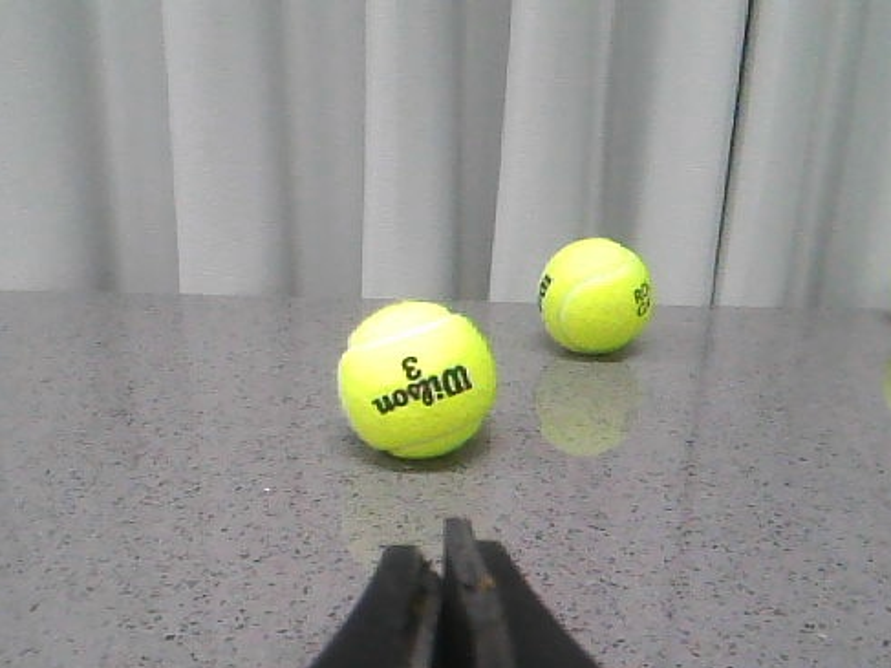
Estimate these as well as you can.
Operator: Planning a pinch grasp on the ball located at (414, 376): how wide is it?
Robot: 2.6 inches
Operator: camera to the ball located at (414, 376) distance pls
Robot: 14.4 inches
